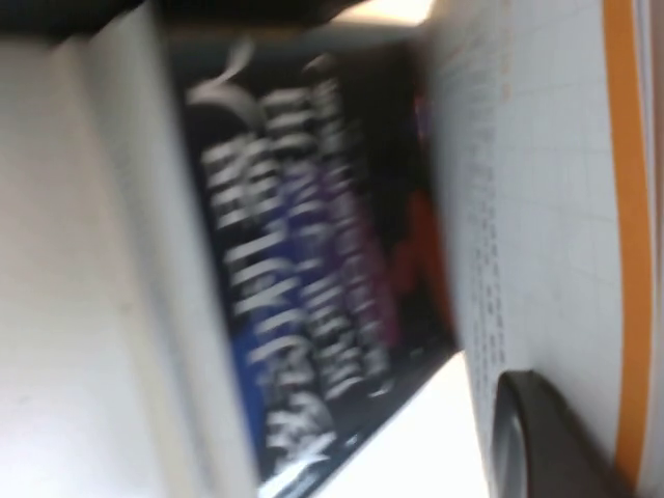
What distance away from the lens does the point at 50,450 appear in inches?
8.04

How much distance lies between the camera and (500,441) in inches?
4.32

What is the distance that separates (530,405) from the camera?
0.10 m

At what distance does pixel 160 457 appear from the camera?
0.23 metres

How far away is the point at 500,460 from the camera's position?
110 millimetres

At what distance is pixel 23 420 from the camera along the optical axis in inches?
7.82

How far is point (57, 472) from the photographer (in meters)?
0.20
